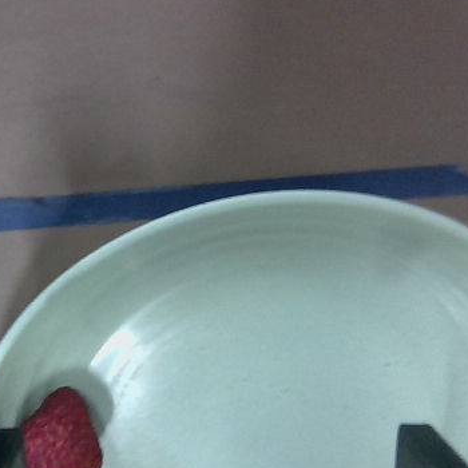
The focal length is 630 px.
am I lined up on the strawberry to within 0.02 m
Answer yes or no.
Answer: No
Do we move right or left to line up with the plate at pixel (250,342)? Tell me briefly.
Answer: The plate is positioned to the gripper's right.
